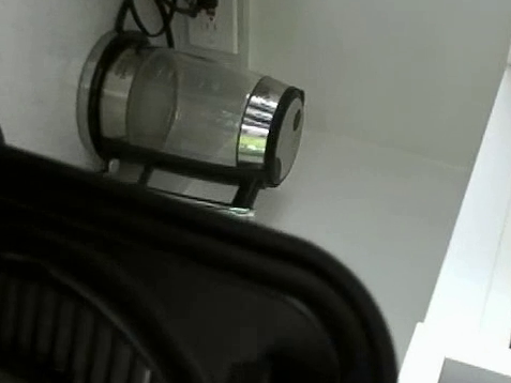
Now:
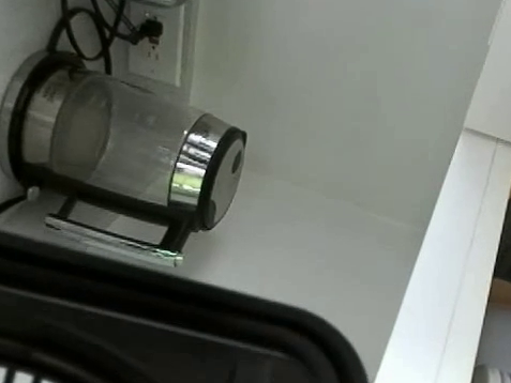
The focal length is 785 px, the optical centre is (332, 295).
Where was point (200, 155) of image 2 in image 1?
[263, 116]
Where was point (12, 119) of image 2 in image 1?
[89, 98]
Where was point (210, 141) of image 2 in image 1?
[271, 102]
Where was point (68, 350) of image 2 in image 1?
moved
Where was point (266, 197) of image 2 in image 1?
[327, 153]
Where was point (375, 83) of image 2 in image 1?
[424, 33]
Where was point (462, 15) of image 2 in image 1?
out of view
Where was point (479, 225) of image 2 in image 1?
out of view
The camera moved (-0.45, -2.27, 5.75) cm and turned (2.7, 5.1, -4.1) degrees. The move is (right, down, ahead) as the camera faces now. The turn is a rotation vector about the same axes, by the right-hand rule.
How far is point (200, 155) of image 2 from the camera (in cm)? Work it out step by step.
Match in image 1: (263, 116)
Lens distortion: small
Corrected for the turn = (263, 116) rotated by (-2.7, -5.1, 4.1) degrees = (205, 146)
Disparity in y = 146 - 155 = -9 px, too small to triangulate
Estimated depth ≈ 90.7 cm
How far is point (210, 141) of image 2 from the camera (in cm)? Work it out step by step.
Match in image 1: (271, 102)
Lens distortion: small
Corrected for the turn = (271, 102) rotated by (-2.7, -5.1, 4.1) degrees = (214, 133)
Disparity in y = 133 - 141 = -8 px, too small to triangulate
Estimated depth ≈ 91.5 cm
